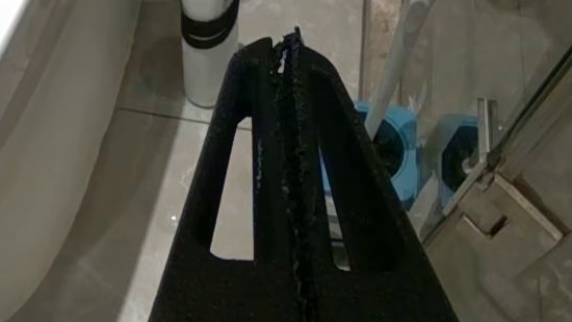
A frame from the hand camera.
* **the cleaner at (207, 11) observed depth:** 67.6 cm
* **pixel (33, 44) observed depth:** 41.4 cm
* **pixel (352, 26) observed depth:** 90.2 cm
